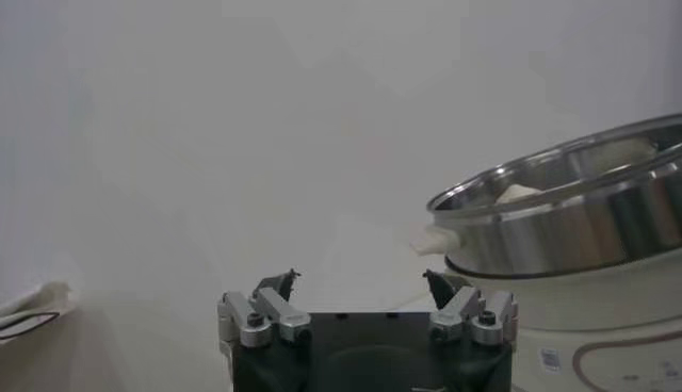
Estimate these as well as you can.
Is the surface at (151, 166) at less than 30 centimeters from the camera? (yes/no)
No
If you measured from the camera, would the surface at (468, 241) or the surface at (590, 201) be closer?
The surface at (590, 201)
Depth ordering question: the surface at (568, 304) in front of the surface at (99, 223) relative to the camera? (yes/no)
Yes
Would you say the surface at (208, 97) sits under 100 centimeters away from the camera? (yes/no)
Yes
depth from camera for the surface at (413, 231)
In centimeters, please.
Around 71.9 centimeters
